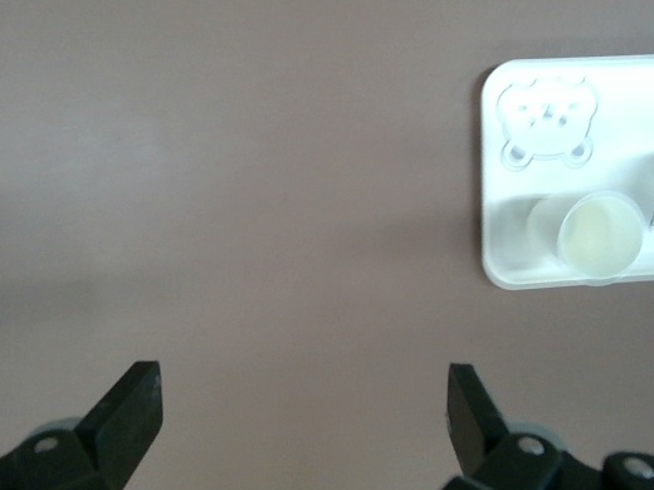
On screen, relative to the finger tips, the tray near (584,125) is higher.
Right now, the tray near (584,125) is 43 centimetres from the gripper tips.
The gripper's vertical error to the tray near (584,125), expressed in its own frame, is 11 centimetres up.
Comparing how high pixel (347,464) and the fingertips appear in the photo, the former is lower.
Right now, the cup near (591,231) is 40 centimetres from the gripper tips.
